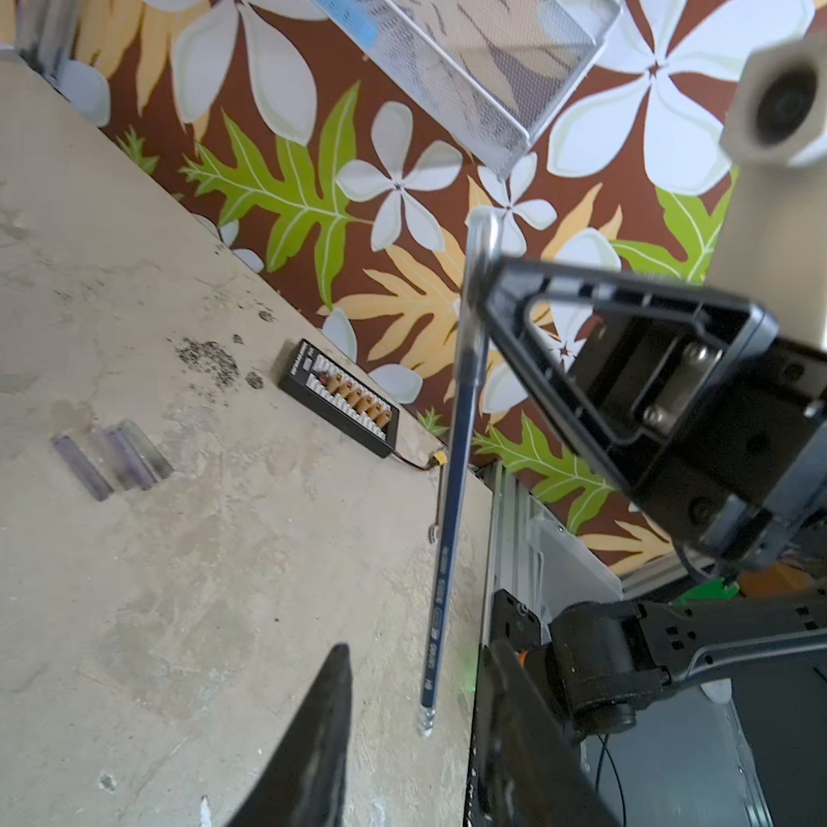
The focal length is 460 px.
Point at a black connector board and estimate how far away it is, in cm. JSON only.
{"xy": [319, 383], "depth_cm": 49.4}
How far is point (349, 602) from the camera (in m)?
0.398
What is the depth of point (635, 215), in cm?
49.0
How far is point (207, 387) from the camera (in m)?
0.417
